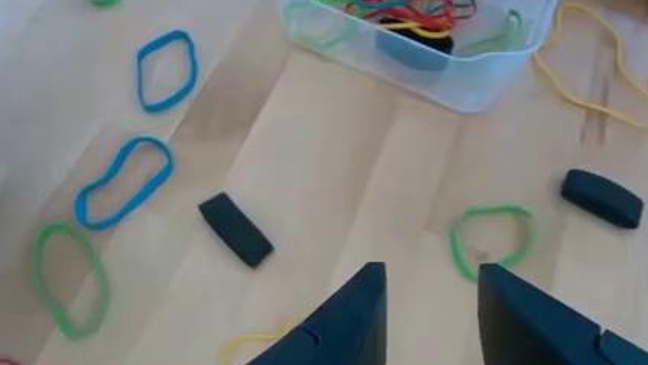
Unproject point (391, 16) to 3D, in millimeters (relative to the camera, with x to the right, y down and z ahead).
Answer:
(53, -128, 386)

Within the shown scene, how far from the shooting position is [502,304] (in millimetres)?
83

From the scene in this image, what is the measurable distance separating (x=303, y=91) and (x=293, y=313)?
0.542 feet

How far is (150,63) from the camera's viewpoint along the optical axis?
1.266 ft

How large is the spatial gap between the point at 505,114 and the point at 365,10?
5.44 inches

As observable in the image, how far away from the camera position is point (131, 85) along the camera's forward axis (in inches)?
14.86

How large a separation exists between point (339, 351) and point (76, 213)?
31.0cm

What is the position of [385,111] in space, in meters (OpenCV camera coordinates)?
(0.047, -0.053, 0.376)

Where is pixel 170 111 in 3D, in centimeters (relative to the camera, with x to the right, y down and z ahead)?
(-10.9, -5.0, 36.9)

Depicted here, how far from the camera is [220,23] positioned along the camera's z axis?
0.405 m

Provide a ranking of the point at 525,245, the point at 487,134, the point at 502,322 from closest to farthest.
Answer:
1. the point at 502,322
2. the point at 525,245
3. the point at 487,134

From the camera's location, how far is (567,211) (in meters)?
0.345

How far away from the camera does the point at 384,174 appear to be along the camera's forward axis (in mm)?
353

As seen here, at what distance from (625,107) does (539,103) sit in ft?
0.245

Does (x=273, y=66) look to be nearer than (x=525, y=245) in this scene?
No

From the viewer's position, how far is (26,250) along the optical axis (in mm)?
323

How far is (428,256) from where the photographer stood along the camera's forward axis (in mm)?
328

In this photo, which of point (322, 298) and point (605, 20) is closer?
point (322, 298)

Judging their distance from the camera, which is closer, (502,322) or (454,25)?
(502,322)

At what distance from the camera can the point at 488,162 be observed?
36.0cm

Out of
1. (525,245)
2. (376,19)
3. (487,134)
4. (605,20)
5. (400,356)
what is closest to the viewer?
(400,356)

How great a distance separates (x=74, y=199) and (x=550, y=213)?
32.4 cm
